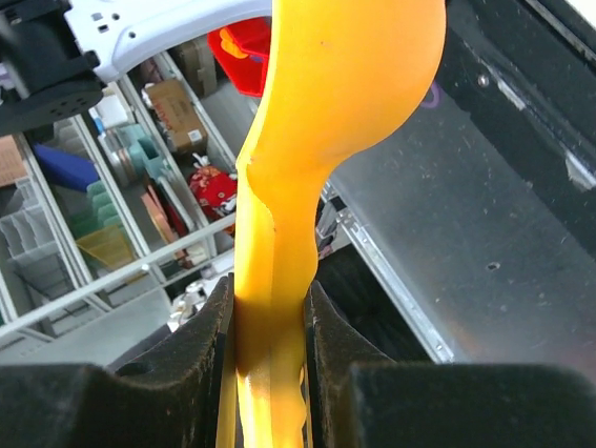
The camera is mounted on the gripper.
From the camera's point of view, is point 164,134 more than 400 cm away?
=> No
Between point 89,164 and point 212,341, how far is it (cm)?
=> About 246.9 cm
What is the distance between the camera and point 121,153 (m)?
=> About 2.279 m
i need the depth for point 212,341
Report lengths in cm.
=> About 9.7 cm
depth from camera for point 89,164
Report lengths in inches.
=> About 89.0 in
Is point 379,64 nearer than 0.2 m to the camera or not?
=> Yes
